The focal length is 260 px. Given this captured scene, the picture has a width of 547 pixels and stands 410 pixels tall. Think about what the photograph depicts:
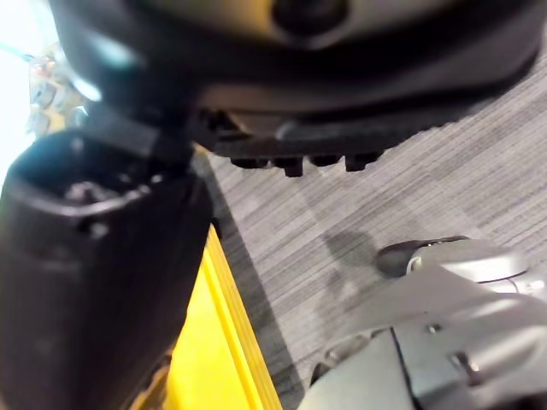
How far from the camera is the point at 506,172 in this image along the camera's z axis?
0.51 meters

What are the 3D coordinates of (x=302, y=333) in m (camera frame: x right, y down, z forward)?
(0.052, 0.285, 0.612)

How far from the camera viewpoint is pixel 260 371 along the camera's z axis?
0.47m

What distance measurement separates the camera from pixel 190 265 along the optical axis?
0.06 meters

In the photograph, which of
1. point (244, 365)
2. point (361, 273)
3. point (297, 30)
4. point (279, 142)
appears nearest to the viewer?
point (297, 30)

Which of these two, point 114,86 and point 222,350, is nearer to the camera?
point 114,86

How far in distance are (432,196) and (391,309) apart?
0.49 m

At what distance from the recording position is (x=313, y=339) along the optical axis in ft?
1.97

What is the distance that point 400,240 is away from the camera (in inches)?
22.15

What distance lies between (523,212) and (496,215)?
0.147 feet

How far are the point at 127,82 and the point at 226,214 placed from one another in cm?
70.5

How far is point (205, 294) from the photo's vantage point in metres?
0.48

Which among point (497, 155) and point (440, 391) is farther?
point (497, 155)

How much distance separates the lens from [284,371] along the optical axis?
0.61 m

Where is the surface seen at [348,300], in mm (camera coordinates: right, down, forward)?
(152, 198, 583)

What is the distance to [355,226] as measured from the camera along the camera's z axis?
600 millimetres

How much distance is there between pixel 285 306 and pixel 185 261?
0.62 metres

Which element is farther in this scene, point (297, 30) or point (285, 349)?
point (285, 349)

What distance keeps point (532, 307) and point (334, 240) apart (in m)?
0.51

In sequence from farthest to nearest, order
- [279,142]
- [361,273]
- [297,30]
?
[361,273] > [279,142] > [297,30]

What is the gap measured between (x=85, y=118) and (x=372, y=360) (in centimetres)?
12.6

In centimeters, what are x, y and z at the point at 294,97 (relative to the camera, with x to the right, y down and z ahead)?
(0.3, -2.3, 5.3)

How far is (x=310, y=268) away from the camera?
2.057 ft
